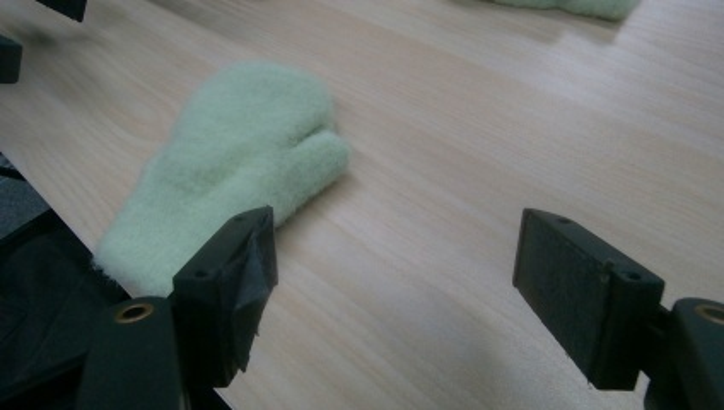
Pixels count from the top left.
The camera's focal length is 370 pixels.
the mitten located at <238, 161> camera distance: 149 mm
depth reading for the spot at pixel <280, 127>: 153 mm
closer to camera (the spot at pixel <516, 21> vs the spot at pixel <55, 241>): the spot at pixel <516, 21>
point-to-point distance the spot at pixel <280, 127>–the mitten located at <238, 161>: 22 mm
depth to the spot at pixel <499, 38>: 204 mm
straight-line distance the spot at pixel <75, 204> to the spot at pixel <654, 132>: 266 mm
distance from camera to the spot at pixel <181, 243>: 136 mm
